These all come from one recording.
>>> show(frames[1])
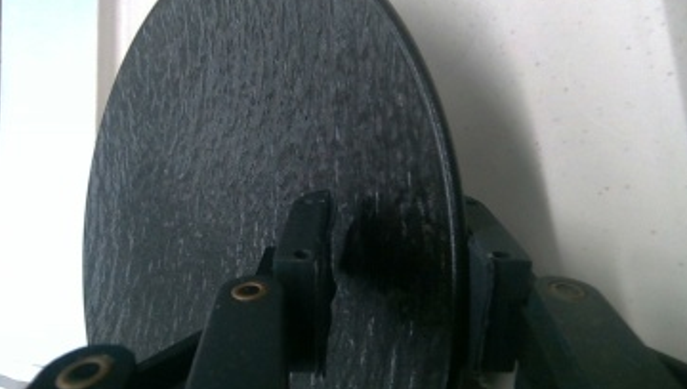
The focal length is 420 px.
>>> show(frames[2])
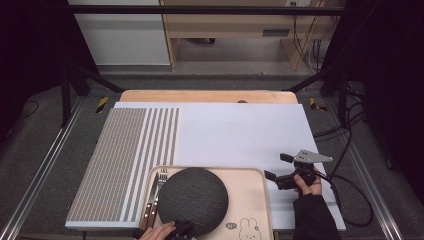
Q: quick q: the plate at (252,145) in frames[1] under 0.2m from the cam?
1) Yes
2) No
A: 1)
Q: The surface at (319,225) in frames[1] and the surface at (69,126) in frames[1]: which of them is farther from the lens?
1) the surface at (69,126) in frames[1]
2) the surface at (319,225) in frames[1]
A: 1)
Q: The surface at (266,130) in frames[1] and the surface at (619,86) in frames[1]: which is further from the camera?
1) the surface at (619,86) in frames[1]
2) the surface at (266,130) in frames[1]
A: 2)
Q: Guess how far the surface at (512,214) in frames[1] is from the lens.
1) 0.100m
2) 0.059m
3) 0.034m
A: 1)
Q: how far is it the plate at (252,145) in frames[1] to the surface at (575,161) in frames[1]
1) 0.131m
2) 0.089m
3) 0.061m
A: 2)
